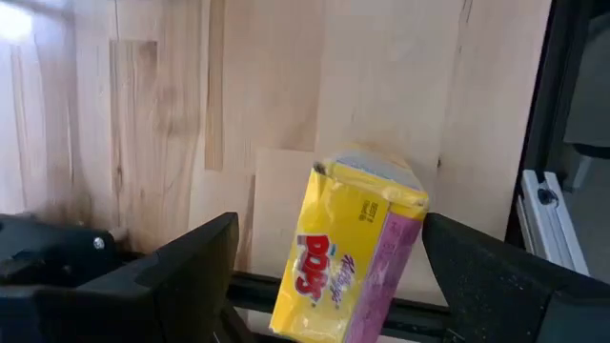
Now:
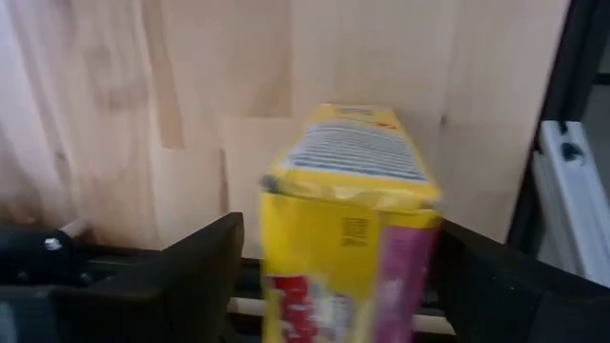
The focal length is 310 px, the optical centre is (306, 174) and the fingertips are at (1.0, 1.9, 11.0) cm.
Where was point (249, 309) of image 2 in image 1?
[257, 324]
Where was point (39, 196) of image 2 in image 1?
[92, 203]
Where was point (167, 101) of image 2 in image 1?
[214, 132]
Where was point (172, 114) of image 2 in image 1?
[216, 143]
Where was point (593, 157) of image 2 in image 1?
[564, 201]
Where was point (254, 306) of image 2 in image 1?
[263, 321]
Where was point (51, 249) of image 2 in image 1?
[97, 247]
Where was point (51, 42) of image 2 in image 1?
[135, 82]
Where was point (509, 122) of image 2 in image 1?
[495, 166]
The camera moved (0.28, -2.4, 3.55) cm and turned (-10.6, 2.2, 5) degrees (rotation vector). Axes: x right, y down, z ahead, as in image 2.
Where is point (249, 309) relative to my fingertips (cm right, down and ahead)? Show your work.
In image 1: (257, 324)
Lens distortion: small
Corrected for the turn = (257, 324) rotated by (10.6, -2.2, -5) degrees = (259, 263)
Disparity in y = 263 - 309 = -46 px
Pixels from centre = 263 - 174 = 89 px
Depth = (focal length * move down - pixels from centre * move ahead) / disparity = (310 * (-2.4) - 89 * 3.55) / (-46) = (-744 - 315.95) / (-46) = -1059.95 / (-46) = 23.0 cm
Right of the camera = (x - centre x) * depth / focal length = (249 - 306) * 23.0 / 310 = -4.2 cm
Down from the camera = (y - centre y) * depth / focal length = (309 - 174) * 23.0 / 310 = 10.0 cm
Offset = (right, down, depth) - fingertips = (-4.2, 10.0, 23.0) - (1.0, 1.9, 11.0) = (-5.2, 8.1, 12.0) cm
Is that point where the fingertips would close? no
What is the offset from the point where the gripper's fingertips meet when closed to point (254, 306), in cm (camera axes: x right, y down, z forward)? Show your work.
In image 1: (263, 321)
Lens distortion: small
Corrected for the turn = (263, 321) rotated by (10.6, -2.2, -5) degrees = (264, 260)
Disparity in y = 260 - 306 = -46 px
Pixels from centre = 260 - 174 = 86 px
Depth = (focal length * move down - pixels from centre * move ahead) / disparity = (310 * (-2.4) - 86 * 3.55) / (-46) = (-744 - 305.3) / (-46) = -1049.3 / (-46) = 22.8 cm
Right of the camera = (x - centre x) * depth / focal length = (254 - 306) * 22.8 / 310 = -3.8 cm
Down from the camera = (y - centre y) * depth / focal length = (306 - 174) * 22.8 / 310 = 9.7 cm
Offset = (right, down, depth) - fingertips = (-3.8, 9.7, 22.8) - (1.0, 1.9, 11.0) = (-4.8, 7.8, 11.8) cm
Is that point where the fingertips would close? no
